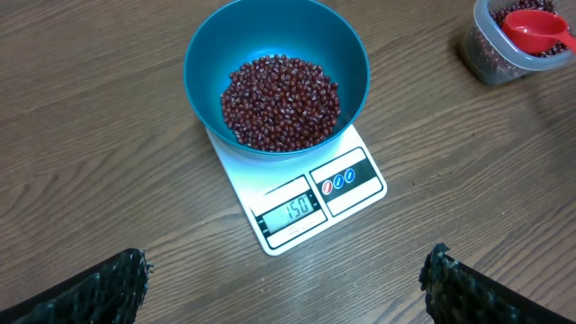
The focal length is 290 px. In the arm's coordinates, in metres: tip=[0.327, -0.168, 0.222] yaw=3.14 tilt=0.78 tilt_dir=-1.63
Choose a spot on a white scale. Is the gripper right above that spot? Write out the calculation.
White scale: pixel (301, 193)
Where the gripper would land: (275, 263)
Offset right in the image ≈ 0.026 m
Offset up in the image ≈ 0.072 m
Image right, in the arm's axes = (cos(yaw), sin(yaw)) = (cos(3.14), sin(3.14)) = (-1.000, 0.002)
Image up, in the arm's axes = (-sin(yaw), cos(yaw)) = (-0.002, -1.000)
Move = offset right · image right + offset up · image up = 0.026 · (-1.000, 0.002) + 0.072 · (-0.002, -1.000) = (-0.026, -0.072) m
New position = tip + move = (0.327, -0.168) + (-0.026, -0.072) = (0.301, -0.240) m
Length of the move = √((-0.026)² + (-0.072)²) = 0.077 m
Lined up (within 0.02 m)? 0.077 ≥ 0.02, so no
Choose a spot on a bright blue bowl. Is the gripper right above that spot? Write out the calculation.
Bright blue bowl: pixel (256, 28)
Where the gripper would land: (275, 263)
Offset right in the image ≈ -0.027 m
Offset up in the image ≈ 0.239 m
Image right, in the arm's axes = (cos(yaw), sin(yaw)) = (cos(3.14), sin(3.14)) = (-1.000, 0.002)
Image up, in the arm's axes = (-sin(yaw), cos(yaw)) = (-0.002, -1.000)
Move = offset right · image right + offset up · image up = -0.027 · (-1.000, 0.002) + 0.239 · (-0.002, -1.000) = (0.027, -0.239) m
New position = tip + move = (0.327, -0.168) + (0.027, -0.239) = (0.354, -0.407) m
Length of the move = √(0.027² + (-0.239)²) = 0.241 m
Lined up (within 0.02 m)? 0.241 ≥ 0.02, so no
